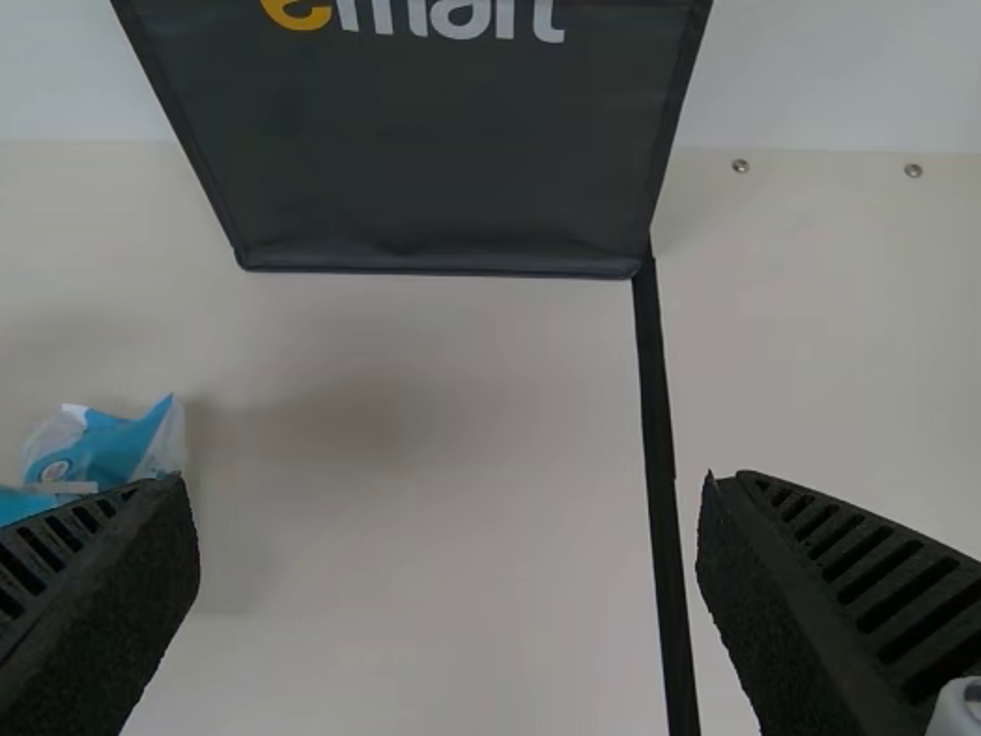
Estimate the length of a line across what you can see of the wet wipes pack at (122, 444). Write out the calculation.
True size ≈ 10.3 cm
Edges: (22, 453), (184, 439)
Size in pixels = √((184 − 22)² + (453 − 439)²) = 163 px
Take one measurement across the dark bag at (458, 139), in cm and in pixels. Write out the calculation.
True size ≈ 29.4 cm
Edges: (180, 139), (671, 139)
Size in pixels = 671 − 180 = 491 px
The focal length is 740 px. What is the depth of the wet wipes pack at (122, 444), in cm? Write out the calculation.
Distance = focal length × true size / size in pixels = 740 × 10.3 / 163 = 46.8 cm
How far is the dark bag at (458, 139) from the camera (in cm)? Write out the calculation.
Distance = focal length × true size / size in pixels = 740 × 29.4 / 491 = 44.3 cm
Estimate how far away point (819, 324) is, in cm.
53.2
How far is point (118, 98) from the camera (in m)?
0.56
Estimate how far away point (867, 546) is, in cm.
9.0
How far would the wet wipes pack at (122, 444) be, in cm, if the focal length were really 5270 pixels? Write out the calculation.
Distance = focal length × true size / size in pixels = 5270 × 10.3 / 163 = 333.0 cm
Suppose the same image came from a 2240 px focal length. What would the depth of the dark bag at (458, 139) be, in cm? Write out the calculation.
Distance = focal length × true size / size in pixels = 2240 × 29.4 / 491 = 134.1 cm
